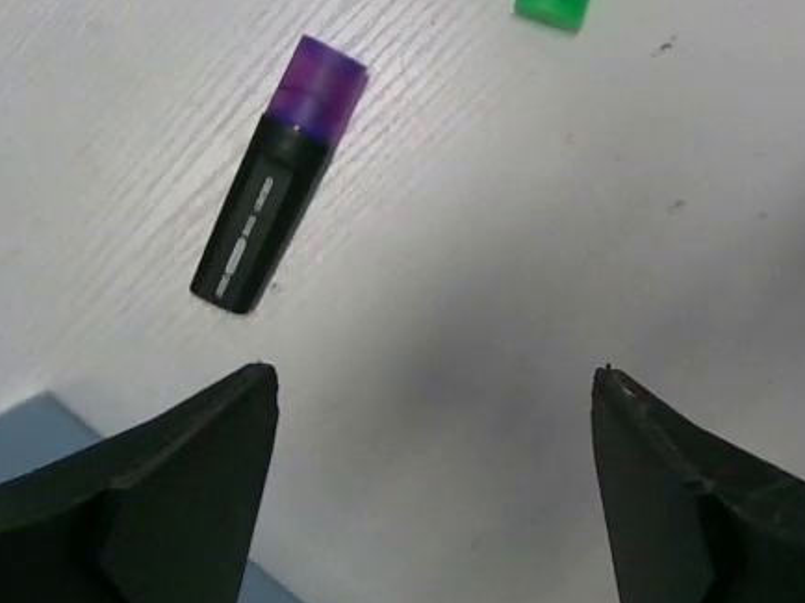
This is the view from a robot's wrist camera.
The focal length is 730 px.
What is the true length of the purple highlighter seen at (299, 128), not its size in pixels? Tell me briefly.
10.3cm or so.
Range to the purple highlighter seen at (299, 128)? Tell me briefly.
26.1cm or so.
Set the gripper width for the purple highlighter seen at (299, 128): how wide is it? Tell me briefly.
2.7cm or so.
